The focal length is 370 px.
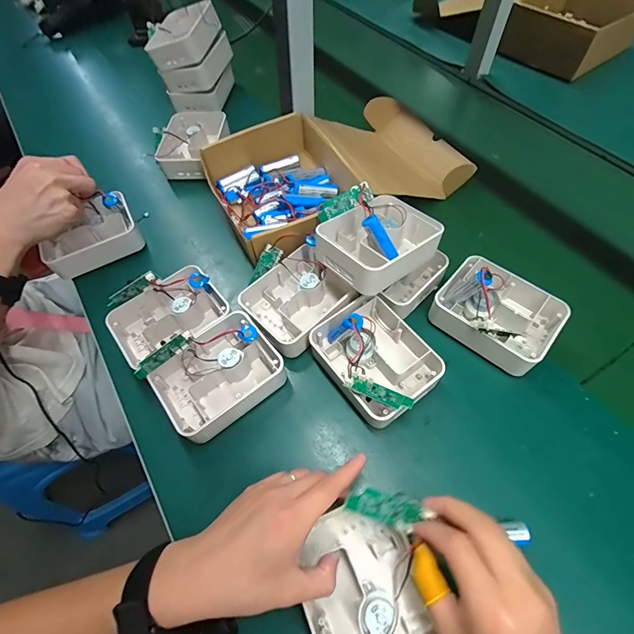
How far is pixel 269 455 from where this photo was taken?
39.6cm

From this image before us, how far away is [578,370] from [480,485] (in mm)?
189

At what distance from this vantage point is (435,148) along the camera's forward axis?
0.622 metres

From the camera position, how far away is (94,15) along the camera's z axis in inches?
36.09

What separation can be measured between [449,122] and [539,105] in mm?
185

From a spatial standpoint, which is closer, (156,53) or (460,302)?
(460,302)

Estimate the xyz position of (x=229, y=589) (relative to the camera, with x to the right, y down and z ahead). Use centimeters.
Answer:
(-6.3, 19.5, 26.7)

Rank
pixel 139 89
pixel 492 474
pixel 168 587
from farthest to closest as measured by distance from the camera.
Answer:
pixel 139 89
pixel 492 474
pixel 168 587

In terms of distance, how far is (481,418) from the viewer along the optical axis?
0.404 m

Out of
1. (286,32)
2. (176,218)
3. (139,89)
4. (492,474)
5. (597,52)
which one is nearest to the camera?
(492,474)

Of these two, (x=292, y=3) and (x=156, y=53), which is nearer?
(x=292, y=3)

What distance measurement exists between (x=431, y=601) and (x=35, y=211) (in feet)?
1.806

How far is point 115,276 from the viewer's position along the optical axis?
540 millimetres

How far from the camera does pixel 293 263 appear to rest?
19.21 inches

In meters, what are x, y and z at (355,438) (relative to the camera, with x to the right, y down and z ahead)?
(0.041, 0.129, 0.398)

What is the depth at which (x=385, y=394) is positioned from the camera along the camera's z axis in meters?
0.374

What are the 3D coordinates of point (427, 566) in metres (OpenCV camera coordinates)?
(0.082, 0.186, 0.277)

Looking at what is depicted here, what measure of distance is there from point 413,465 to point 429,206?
37.2cm

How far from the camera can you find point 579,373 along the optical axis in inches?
16.90

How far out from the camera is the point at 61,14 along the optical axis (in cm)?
89.5

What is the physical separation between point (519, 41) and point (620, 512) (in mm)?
853

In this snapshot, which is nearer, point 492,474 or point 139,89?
point 492,474

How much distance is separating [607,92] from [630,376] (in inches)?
25.71
